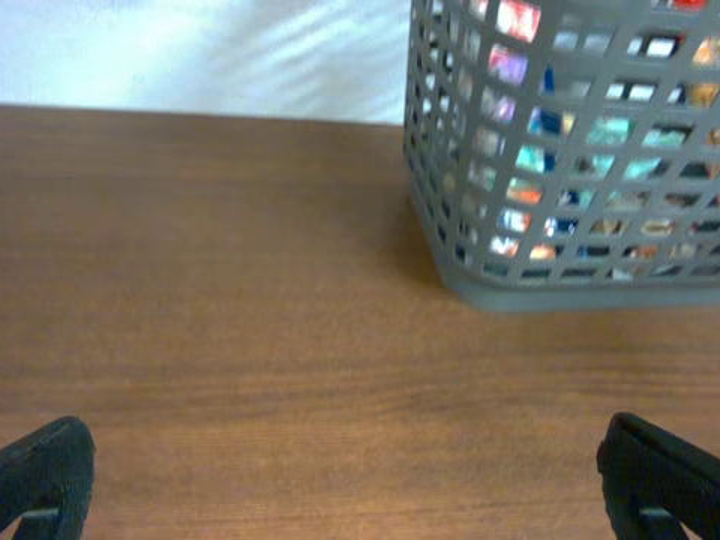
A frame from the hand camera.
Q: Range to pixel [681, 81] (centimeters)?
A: 24.3 cm.
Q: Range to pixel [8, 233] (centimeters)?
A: 39.7 cm.
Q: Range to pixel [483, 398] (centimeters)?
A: 32.3 cm.
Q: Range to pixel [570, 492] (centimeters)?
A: 27.9 cm.
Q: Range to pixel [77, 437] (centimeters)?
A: 8.2 cm.
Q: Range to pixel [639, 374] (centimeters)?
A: 35.3 cm.
